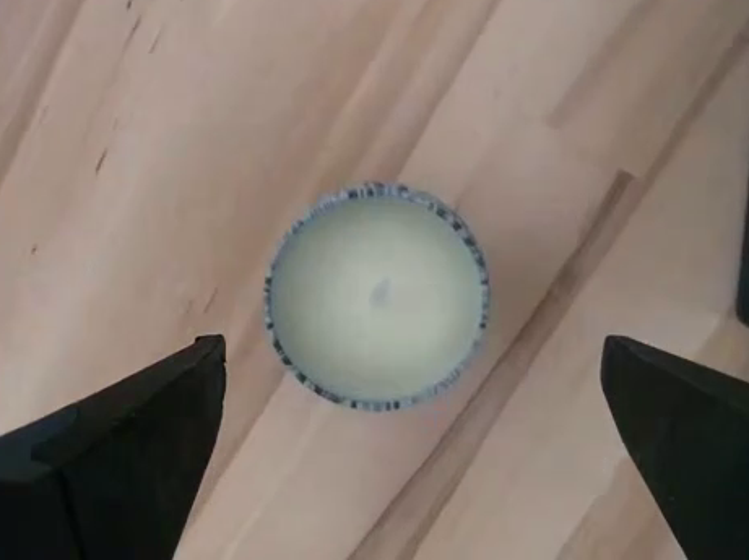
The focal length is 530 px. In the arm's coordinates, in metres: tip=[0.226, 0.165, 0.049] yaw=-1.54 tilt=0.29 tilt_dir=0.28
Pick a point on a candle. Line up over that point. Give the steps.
Candle: at (377, 276)
Spot straight below the gripper: (420, 337)
Error right in the image ≈ -0.011 m
Error up in the image ≈ 0.017 m
Image right, in the arm's axes = (cos(yaw), sin(yaw)) = (cos(-1.54), sin(-1.54)) = (0.031, -1.000)
Image up, in the arm's axes = (-sin(yaw), cos(yaw)) = (1.000, 0.031)
Move = error right * image right + error up * image up = -0.011 * (0.031, -1.000) + 0.017 * (1.000, 0.031) = (0.017, 0.012) m
Goal = tip + move = (0.226, 0.165) + (0.017, 0.012) = (0.243, 0.177) m
Length of the move = sqrt(0.017^2 + 0.012^2) = 0.021 m
Already lined up (within 0.02 m)? 0.021 >= 0.02, so no
